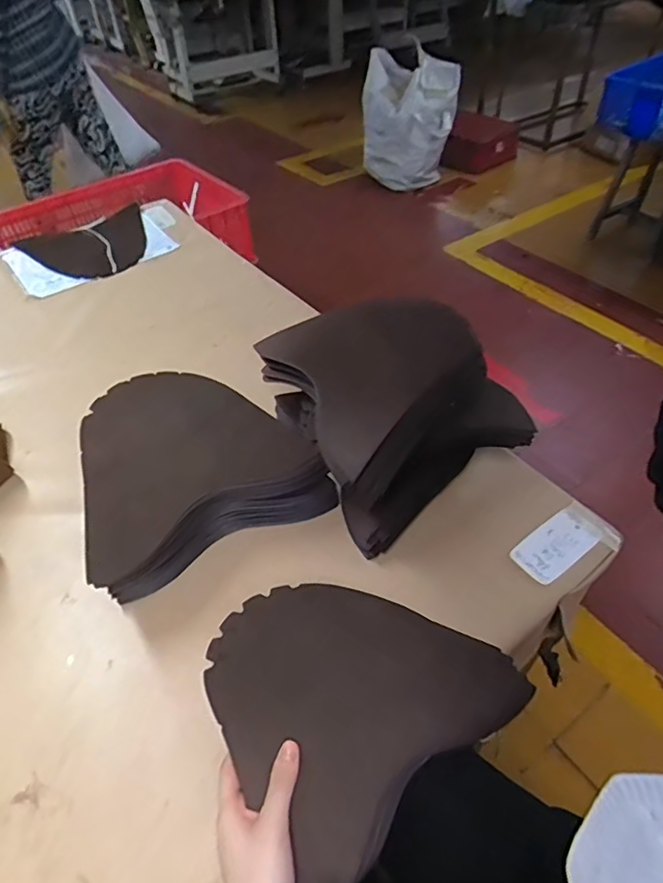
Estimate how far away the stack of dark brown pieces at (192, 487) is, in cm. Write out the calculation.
Endpoints: (86, 577), (326, 464)
Actual size ≈ 29.7 cm
Apparent size = √((326 - 86)² + (577 - 464)²) = 265 px
Focal length ≈ 550 px
Depth = focal length × actual size / apparent size = 550 × 29.7 / 265 = 61.6 cm
